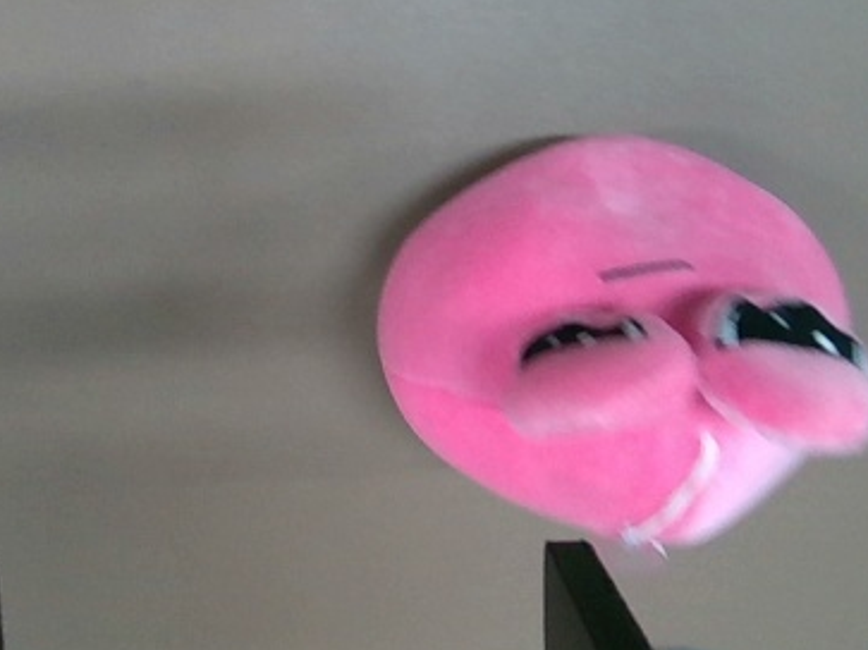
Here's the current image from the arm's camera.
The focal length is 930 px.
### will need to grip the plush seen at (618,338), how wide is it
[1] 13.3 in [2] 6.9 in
2

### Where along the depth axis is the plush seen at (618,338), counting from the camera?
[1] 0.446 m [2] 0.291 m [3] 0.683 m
2

